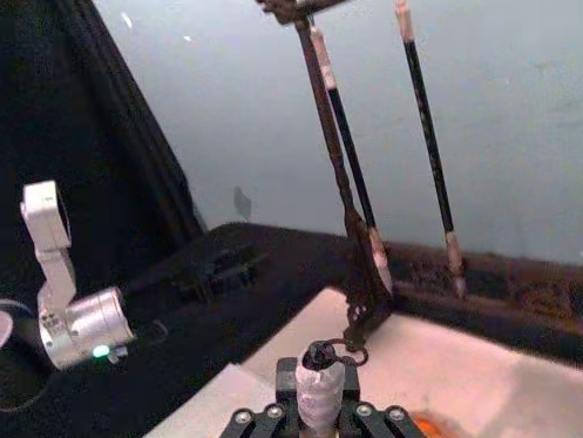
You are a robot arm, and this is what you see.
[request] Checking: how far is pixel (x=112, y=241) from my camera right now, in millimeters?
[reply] 1000mm
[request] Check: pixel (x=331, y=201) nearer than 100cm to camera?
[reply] Yes
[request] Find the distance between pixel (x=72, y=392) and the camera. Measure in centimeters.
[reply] 61.8cm
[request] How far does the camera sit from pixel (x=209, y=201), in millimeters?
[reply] 1055mm
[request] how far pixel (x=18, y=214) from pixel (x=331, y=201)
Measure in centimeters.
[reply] 60.4cm
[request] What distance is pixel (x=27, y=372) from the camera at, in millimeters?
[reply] 417mm
